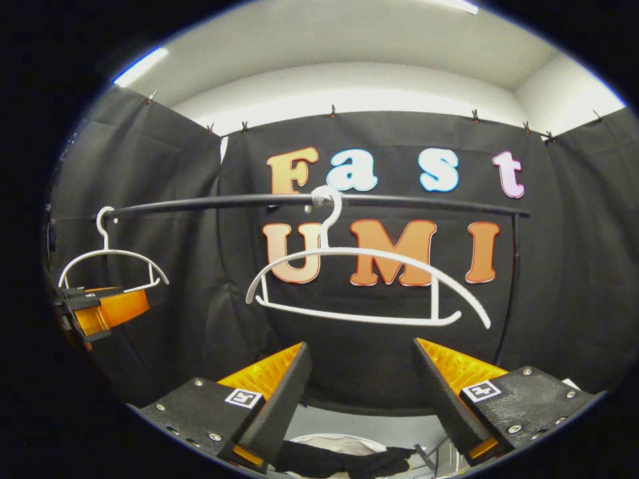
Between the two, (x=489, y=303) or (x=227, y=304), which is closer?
(x=489, y=303)

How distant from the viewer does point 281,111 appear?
3.835 feet

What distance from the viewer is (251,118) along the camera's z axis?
3.988ft

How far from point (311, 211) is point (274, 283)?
463mm

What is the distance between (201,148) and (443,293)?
65.36 inches

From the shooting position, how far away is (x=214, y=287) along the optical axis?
1.092 metres

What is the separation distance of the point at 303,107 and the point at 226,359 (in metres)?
1.818

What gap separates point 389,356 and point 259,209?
1.140 m

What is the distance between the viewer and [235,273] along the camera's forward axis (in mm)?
1150

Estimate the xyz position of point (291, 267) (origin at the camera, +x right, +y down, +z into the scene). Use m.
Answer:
(-0.146, 0.157, 1.067)

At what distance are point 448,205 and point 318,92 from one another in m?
1.371

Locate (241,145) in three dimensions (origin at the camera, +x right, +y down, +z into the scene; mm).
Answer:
(-541, -697, 1220)

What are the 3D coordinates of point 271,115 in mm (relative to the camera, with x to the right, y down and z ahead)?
(-358, -937, 1184)

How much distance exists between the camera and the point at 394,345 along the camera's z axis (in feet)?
3.012

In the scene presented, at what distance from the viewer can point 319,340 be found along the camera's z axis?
3.366 ft

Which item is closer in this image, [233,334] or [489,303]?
[489,303]

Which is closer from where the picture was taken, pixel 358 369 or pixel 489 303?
pixel 489 303

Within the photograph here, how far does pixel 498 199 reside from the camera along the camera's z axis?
0.787m

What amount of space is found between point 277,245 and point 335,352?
721 millimetres

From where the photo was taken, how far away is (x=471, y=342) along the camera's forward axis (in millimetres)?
799

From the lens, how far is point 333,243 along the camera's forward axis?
1.010 metres
